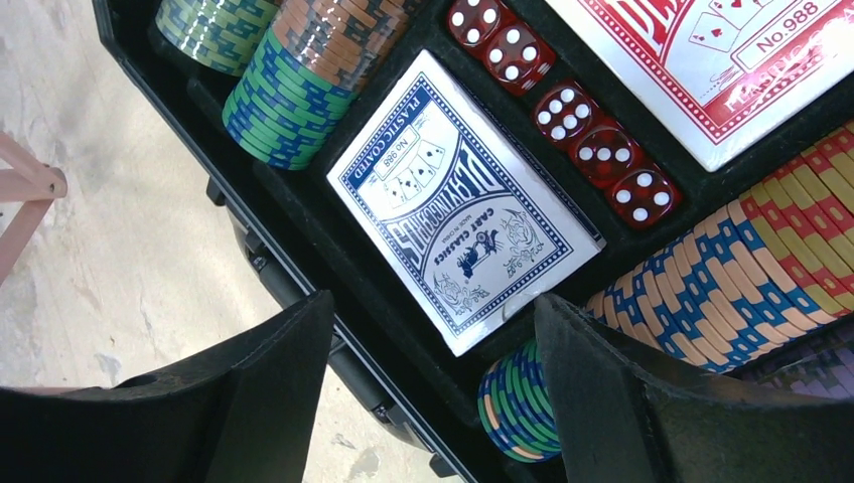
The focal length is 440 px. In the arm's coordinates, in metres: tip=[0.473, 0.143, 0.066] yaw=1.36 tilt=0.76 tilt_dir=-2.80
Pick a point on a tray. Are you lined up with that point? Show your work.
Tray: at (333, 253)
Spot straight below the gripper: (452, 308)
Error right in the picture ≈ -0.046 m
Error up in the picture ≈ 0.019 m
Picture right, in the arm's axes = (cos(yaw), sin(yaw)) = (cos(1.36), sin(1.36)) = (0.209, 0.978)
Picture up, in the arm's axes = (-sin(yaw), cos(yaw)) = (-0.978, 0.209)
Move = error right * picture right + error up * picture up = -0.046 * (0.209, 0.978) + 0.019 * (-0.978, 0.209) = (-0.028, -0.041) m
New position = tip + move = (0.473, 0.143) + (-0.028, -0.041) = (0.445, 0.102) m
Length of the move = sqrt((-0.028)^2 + (-0.041)^2) = 0.050 m
Lined up (within 0.02 m)? 0.050 >= 0.02, so no
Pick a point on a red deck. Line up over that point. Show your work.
Red deck: at (720, 60)
Spot straight below the gripper: (452, 308)
Error right in the picture ≈ 0.077 m
Error up in the picture ≈ 0.081 m
Picture right, in the arm's axes = (cos(yaw), sin(yaw)) = (cos(1.36), sin(1.36)) = (0.209, 0.978)
Picture up, in the arm's axes = (-sin(yaw), cos(yaw)) = (-0.978, 0.209)
Move = error right * picture right + error up * picture up = 0.077 * (0.209, 0.978) + 0.081 * (-0.978, 0.209) = (-0.063, 0.092) m
New position = tip + move = (0.473, 0.143) + (-0.063, 0.092) = (0.410, 0.235) m
Length of the move = sqrt((-0.063)^2 + 0.092^2) = 0.112 m
Lined up already (within 0.02 m)? 0.112 >= 0.02, so no
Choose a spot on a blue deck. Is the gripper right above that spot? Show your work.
Blue deck: at (466, 196)
Spot straight below the gripper: (452, 308)
Error right in the picture ≈ 0.006 m
Error up in the picture ≈ 0.042 m
Picture right, in the arm's axes = (cos(yaw), sin(yaw)) = (cos(1.36), sin(1.36)) = (0.209, 0.978)
Picture up, in the arm's axes = (-sin(yaw), cos(yaw)) = (-0.978, 0.209)
Move = error right * picture right + error up * picture up = 0.006 * (0.209, 0.978) + 0.042 * (-0.978, 0.209) = (-0.040, 0.015) m
New position = tip + move = (0.473, 0.143) + (-0.040, 0.015) = (0.433, 0.158) m
Length of the move = sqrt((-0.040)^2 + 0.015^2) = 0.043 m
Lined up (within 0.02 m)? 0.043 >= 0.02, so no
